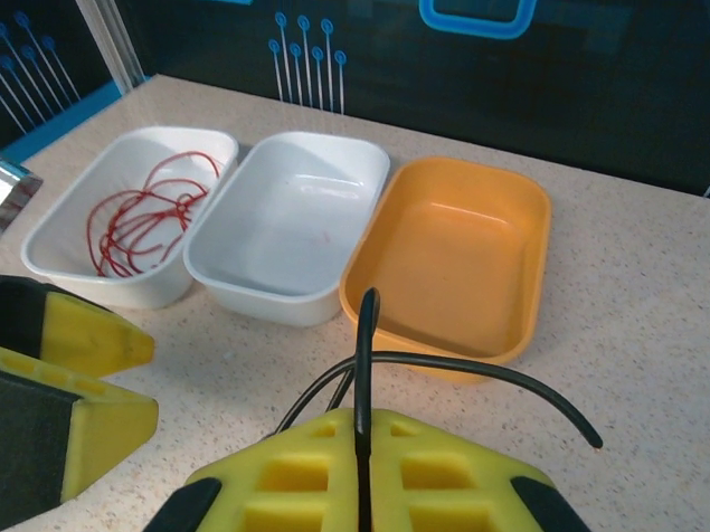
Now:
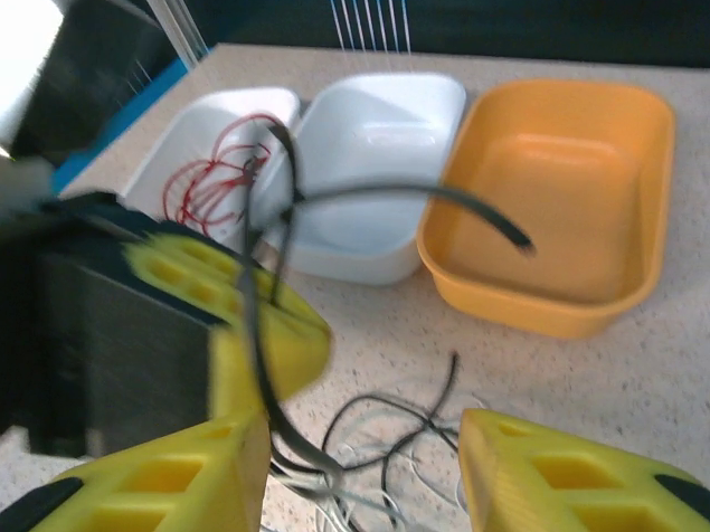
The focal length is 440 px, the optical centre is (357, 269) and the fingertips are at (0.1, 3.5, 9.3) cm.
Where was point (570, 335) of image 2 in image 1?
[464, 381]
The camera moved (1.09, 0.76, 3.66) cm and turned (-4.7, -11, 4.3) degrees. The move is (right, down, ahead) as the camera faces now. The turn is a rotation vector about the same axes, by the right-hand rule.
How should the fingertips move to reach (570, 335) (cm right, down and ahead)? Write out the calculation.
Same point in image 1: (464, 381)
Lens distortion: small
Corrected for the turn = (464, 381) rotated by (4.7, 11, -4.3) degrees = (564, 338)
Disparity in x = 564 − 570 = -6 px, too small to triangulate
Depth ≈ 31.2 cm
Right of the camera ≈ 15.3 cm
Down from the camera ≈ 4.8 cm
From the fingertips = (right, down, depth) − fingertips = (15.3, 4.8, 31.2) − (0.1, 3.5, 9.3) = (15.2, 1.3, 21.9) cm
Would closing now pinch that exact spot? no
